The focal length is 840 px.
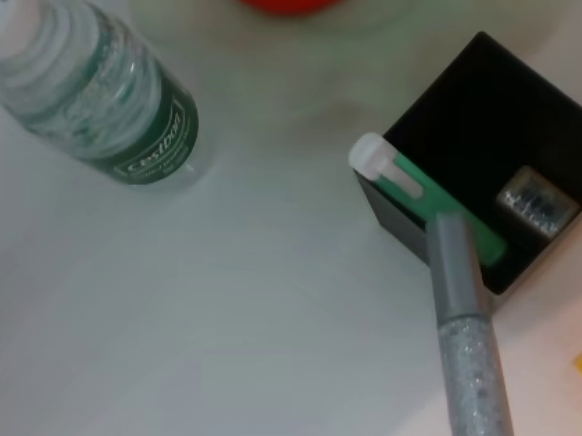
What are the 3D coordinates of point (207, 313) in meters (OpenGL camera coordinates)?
(-0.042, -0.048, -0.424)

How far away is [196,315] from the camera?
0.42 metres

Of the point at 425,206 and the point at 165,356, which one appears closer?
the point at 425,206

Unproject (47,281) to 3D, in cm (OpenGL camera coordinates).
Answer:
(-12.7, -3.3, -44.5)

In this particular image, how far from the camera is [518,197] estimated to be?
1.279ft

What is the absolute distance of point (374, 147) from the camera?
0.30 m

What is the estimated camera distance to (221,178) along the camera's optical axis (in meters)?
0.44

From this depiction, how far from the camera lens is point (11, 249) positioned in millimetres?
452

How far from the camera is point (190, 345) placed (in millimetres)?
422

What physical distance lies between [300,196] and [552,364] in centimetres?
14.4

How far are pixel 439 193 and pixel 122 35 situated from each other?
141 mm

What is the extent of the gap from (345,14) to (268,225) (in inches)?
4.60

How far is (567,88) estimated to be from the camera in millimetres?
410

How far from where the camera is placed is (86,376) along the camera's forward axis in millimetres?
430

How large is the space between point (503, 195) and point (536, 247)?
0.03 m

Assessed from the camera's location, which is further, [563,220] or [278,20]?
[278,20]

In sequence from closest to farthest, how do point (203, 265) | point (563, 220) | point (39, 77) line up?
1. point (39, 77)
2. point (563, 220)
3. point (203, 265)

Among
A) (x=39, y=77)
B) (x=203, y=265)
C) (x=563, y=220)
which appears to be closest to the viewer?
(x=39, y=77)

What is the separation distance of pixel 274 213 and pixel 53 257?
0.12 meters

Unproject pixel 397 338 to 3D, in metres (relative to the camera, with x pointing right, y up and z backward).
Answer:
(0.051, -0.058, -0.403)

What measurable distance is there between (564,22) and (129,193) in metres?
0.24

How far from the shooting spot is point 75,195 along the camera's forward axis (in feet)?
1.48

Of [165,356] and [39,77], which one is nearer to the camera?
[39,77]
